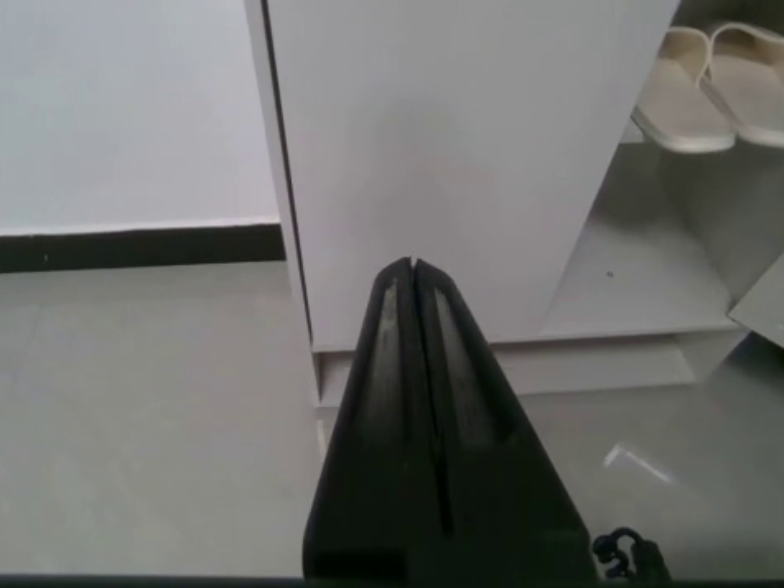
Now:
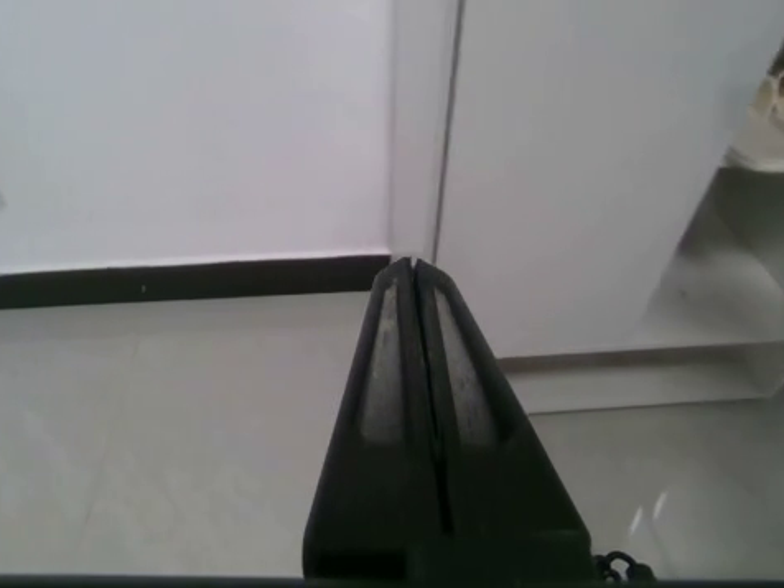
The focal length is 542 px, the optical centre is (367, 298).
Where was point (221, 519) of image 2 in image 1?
[103, 510]
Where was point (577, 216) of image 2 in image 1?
[451, 202]
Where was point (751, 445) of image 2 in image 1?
[675, 436]
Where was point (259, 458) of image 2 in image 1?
[150, 445]
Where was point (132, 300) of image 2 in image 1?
[32, 271]
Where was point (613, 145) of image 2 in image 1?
[479, 122]
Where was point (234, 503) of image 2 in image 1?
[119, 492]
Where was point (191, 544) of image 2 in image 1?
[70, 536]
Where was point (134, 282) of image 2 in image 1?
[30, 252]
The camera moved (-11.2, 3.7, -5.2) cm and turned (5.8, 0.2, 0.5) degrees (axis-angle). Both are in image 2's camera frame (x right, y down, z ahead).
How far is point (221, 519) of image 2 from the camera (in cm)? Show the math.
In image 1: (103, 510)
Lens distortion: small
With the camera's turn undone = (103, 510) rotated by (-5.8, -0.2, -0.5) degrees = (90, 579)
Disparity in x = 90 - 221 = -131 px
Pixels from centre = 90 - 367 = -277 px
Depth = (focal length * move right - pixels from centre * move ahead) / disparity = (542 * (-11.2) - (-277) * (-5.2)) / (-131) = (-6070.4 - 1440.4) / (-131) = -7510.8 / (-131) = 57.3 cm
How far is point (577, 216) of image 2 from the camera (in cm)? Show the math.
In image 1: (451, 202)
Lens distortion: small
With the camera's turn undone = (451, 202) rotated by (-5.8, -0.2, -0.5) degrees = (447, 257)
Disparity in x = 447 - 577 = -130 px
Pixels from centre = 447 - 367 = 80 px
Depth = (focal length * move right - pixels from centre * move ahead) / disparity = (542 * (-11.2) - 80 * (-5.2)) / (-130) = (-6070.4 - (-416)) / (-130) = -5654.4 / (-130) = 43.5 cm
